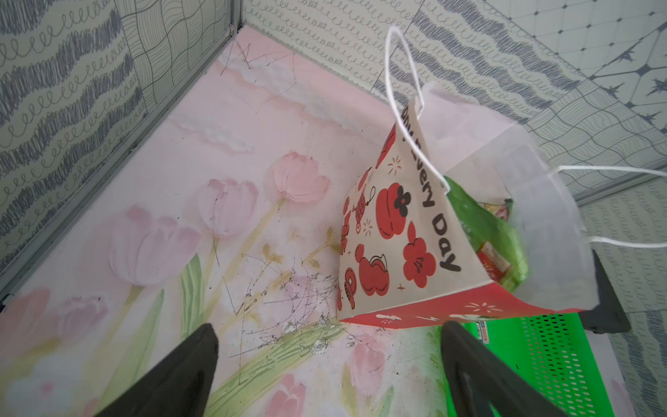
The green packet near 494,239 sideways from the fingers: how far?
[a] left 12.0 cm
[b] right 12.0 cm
b
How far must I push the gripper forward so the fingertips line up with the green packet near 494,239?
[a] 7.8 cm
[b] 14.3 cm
a
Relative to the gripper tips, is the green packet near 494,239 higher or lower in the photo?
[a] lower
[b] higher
b
